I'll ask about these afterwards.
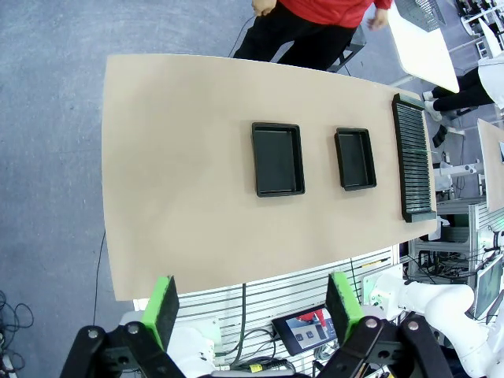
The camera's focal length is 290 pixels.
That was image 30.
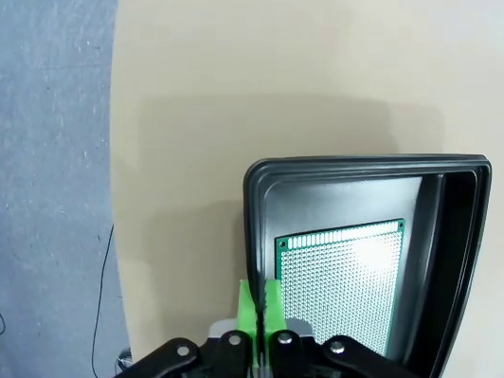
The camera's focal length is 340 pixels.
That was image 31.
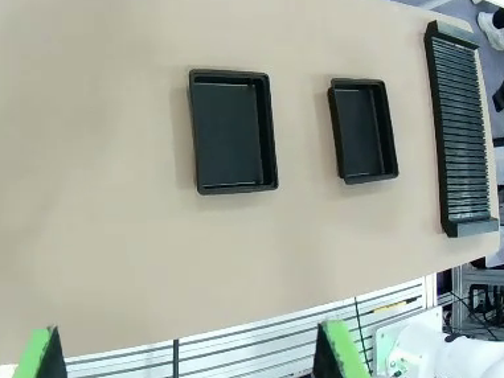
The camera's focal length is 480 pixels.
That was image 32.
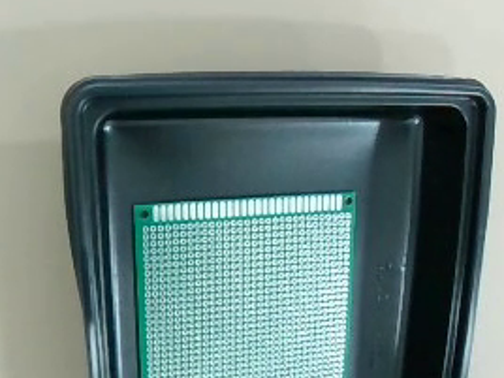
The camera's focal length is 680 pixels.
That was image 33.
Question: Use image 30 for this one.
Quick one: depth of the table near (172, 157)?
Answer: Approximately 0.644 m.

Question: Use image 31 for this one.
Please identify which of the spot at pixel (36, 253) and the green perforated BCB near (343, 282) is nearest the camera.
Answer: Should be the green perforated BCB near (343, 282).

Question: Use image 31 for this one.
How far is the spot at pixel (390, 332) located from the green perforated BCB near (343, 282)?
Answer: Around 0.056 m.

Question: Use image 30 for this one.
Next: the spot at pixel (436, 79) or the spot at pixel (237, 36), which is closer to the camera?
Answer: The spot at pixel (436, 79), I think.

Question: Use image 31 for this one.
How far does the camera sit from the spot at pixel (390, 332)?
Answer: The camera is 0.179 m from the spot at pixel (390, 332).

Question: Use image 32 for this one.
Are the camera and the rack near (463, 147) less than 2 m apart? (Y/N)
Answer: Y

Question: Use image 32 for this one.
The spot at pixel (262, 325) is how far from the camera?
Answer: Roughly 0.918 m.

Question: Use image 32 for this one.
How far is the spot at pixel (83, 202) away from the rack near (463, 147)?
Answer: Just about 0.833 m.

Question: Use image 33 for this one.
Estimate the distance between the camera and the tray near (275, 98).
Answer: 0.196 m or so.

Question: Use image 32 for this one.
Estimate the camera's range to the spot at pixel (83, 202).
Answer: Somewhere near 0.629 m.

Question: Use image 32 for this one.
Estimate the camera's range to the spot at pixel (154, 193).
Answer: The camera is 0.682 m from the spot at pixel (154, 193).

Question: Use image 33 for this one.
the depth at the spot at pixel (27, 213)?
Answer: Roughly 0.209 m.

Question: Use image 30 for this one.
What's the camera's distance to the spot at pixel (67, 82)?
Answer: Somewhere near 1.265 m.

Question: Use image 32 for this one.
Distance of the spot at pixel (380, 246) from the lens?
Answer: The depth is 0.904 m.

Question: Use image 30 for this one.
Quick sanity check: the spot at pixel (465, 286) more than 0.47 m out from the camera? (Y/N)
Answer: Y

